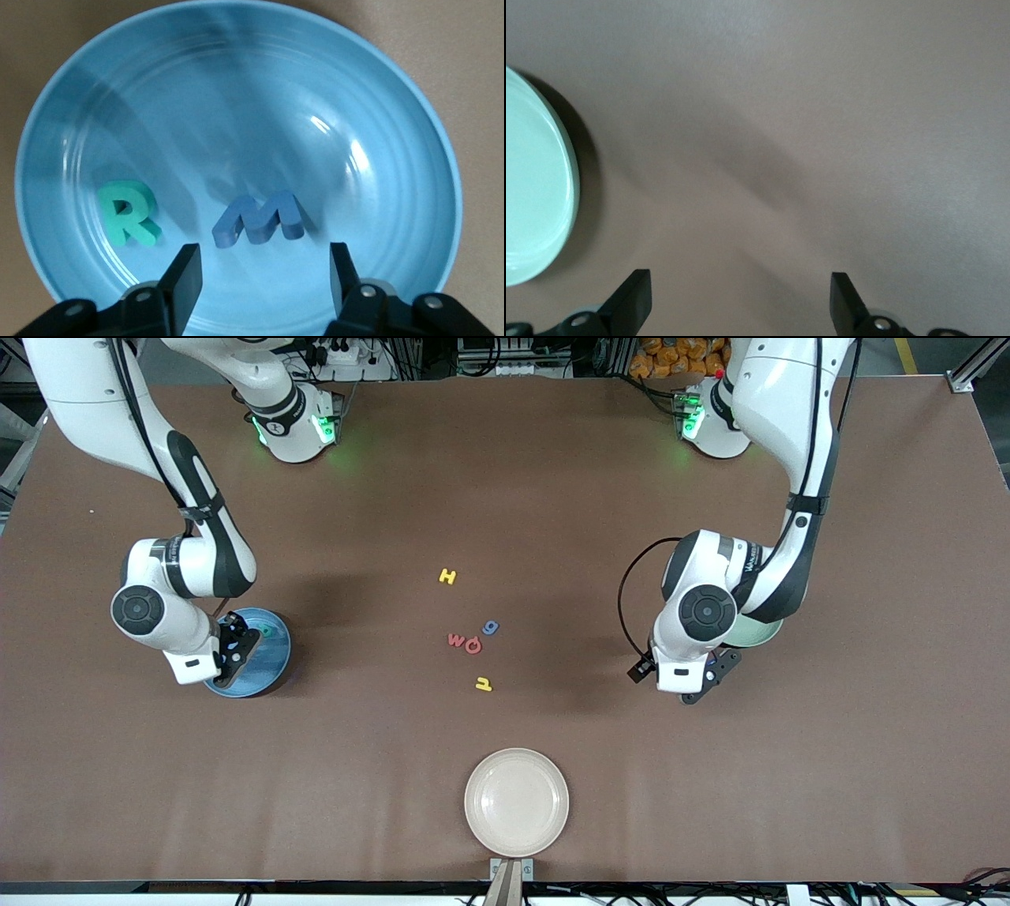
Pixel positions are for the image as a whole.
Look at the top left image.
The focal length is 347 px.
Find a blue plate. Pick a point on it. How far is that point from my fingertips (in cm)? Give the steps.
Where the fingertips would meet: pixel (265, 257), depth ≈ 16.4 cm
Blue plate: pixel (421, 121), depth ≈ 14.1 cm
Ahead = object depth - fingertip depth = 14.1 - 16.4 = -2.3 cm
Right of the fingertips ≈ 6.5 cm
Down from the fingertips ≈ -6.4 cm
Straight-line distance = √(ahead² + right² + down²) = √((-2.3)² + 6.5² + (-6.4)²) = 9.4 cm
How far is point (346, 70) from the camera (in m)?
0.140
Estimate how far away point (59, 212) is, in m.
0.162
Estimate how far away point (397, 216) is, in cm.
16.2
